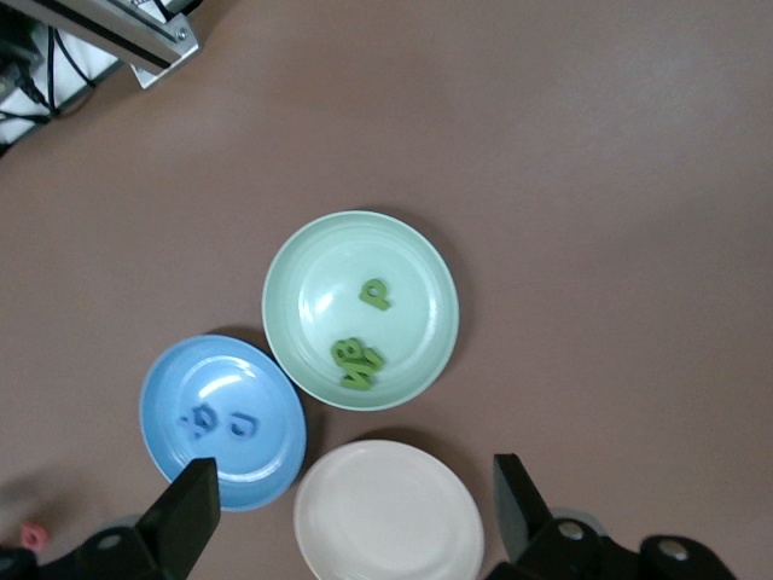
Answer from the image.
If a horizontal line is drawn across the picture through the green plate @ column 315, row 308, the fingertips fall below it.
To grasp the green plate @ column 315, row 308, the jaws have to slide left.
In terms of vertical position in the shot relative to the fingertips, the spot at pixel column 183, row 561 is further down.
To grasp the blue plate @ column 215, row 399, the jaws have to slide left.
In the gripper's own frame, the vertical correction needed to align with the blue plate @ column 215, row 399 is 10.4 centimeters down.
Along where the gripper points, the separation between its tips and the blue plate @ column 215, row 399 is 35.7 centimeters.
